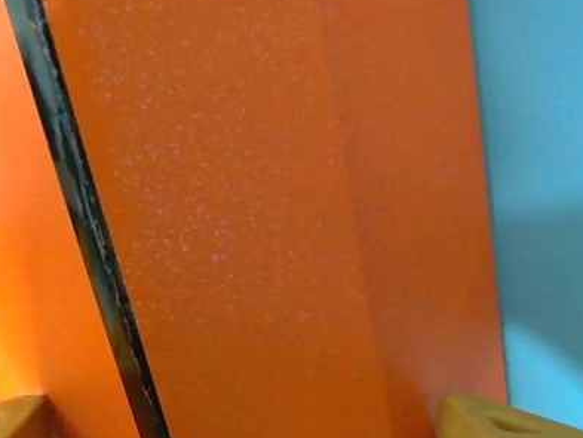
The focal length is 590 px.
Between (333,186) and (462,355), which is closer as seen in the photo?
(333,186)

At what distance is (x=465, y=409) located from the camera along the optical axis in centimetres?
8.6

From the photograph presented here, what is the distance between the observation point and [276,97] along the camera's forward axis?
0.067m

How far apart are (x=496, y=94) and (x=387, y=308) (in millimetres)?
40

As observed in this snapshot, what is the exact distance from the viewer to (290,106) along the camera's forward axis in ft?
0.224

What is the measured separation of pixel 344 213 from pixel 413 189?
1.5cm

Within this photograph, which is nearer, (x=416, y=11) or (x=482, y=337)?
(x=416, y=11)

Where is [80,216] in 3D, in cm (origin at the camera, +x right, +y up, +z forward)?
(-2.2, 0.0, 5.9)

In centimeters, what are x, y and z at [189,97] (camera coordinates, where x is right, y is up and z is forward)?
(-1.1, 1.3, 6.0)

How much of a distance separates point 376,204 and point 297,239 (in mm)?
14

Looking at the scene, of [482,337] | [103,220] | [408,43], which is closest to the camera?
[103,220]

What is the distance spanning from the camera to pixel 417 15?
0.083 meters

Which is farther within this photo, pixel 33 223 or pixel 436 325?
pixel 436 325

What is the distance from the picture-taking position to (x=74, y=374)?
7.5 centimetres

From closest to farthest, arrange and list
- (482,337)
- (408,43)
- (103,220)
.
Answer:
(103,220)
(408,43)
(482,337)

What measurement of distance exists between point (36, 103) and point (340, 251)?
40mm

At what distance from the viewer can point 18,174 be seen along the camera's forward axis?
6.7 cm

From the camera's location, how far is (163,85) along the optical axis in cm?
5.9

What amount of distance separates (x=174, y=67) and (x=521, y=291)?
0.248 ft

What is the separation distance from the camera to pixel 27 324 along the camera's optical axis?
0.084 m

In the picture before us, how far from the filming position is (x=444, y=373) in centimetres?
9.5

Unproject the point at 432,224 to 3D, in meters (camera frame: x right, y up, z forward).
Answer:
(0.021, -0.001, 0.090)

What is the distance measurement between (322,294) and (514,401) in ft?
0.202
